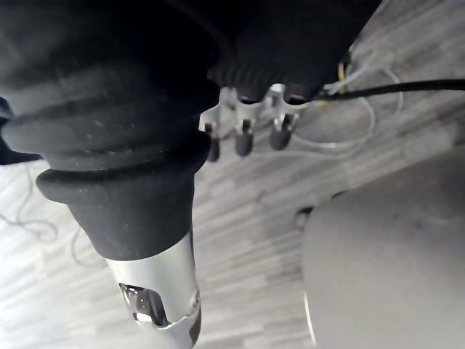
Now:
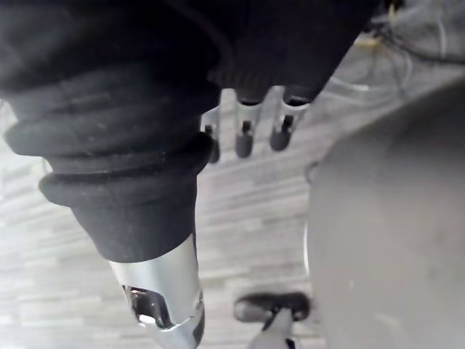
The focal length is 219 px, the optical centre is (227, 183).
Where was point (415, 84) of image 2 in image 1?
[383, 130]
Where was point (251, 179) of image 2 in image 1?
[248, 238]
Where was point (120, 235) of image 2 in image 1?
on the gripper
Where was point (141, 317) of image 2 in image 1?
on the gripper
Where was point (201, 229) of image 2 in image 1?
[211, 291]
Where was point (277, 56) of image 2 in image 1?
on the gripper
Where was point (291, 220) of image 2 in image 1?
[291, 275]
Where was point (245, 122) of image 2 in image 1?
on the gripper
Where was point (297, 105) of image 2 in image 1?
on the gripper
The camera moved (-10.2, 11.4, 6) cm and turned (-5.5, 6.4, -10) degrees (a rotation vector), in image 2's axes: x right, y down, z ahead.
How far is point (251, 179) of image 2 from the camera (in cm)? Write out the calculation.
Match in image 1: (248, 238)
Lens distortion: small
Without the rotation = (248, 238) rotated by (5.5, -6.4, 10) degrees = (216, 217)
Parallax in y = 217 - 179 = 38 px
Pixels from centre = 217 - 183 = 34 px
Depth = (focal length × move down - pixels from centre × move ahead) / parallax = (219 × 11.4 - 34 × 6) / 38 = (2496.6 - 204) / 38 = 2292.6 / 38 = 60.3 cm
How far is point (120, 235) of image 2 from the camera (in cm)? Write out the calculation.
Match in image 1: it moves with the camera, so can't triangulate
Depth ≈ 6.2 cm
